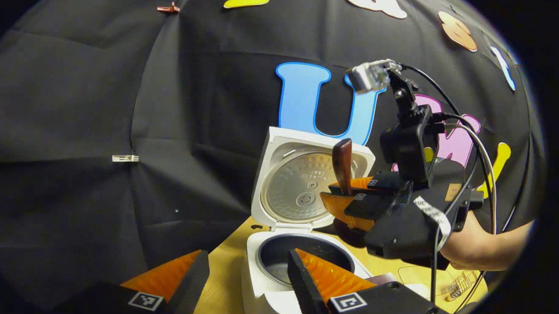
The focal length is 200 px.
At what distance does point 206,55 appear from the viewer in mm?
582

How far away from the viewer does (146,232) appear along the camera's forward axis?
59.0cm

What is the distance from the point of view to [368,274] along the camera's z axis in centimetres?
29.4

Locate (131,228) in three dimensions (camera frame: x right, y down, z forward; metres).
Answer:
(-0.541, 0.303, 0.529)

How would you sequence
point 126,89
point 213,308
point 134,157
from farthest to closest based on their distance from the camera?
point 134,157 → point 126,89 → point 213,308

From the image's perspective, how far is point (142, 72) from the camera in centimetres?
49.8

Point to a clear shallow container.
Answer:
(410, 273)

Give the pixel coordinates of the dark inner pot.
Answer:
[276,259]

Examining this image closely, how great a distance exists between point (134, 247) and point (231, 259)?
1.428 feet

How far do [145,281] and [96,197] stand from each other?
0.591 meters

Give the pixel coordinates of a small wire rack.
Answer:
(457, 286)

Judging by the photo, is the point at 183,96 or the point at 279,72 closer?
the point at 279,72

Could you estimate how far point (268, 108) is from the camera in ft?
1.978

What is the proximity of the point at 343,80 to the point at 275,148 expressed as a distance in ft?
1.213

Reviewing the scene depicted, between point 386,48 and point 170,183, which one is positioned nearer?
point 386,48

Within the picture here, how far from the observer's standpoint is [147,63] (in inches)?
19.92

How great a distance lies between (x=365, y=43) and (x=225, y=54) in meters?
0.464

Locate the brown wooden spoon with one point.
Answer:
(342,161)

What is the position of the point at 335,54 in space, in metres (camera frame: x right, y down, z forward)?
(0.183, -0.357, 0.514)

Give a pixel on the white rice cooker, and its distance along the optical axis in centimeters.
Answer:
(269, 301), 17.8 centimeters

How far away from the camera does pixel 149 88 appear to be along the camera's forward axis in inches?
21.36

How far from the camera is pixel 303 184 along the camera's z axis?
0.402 metres
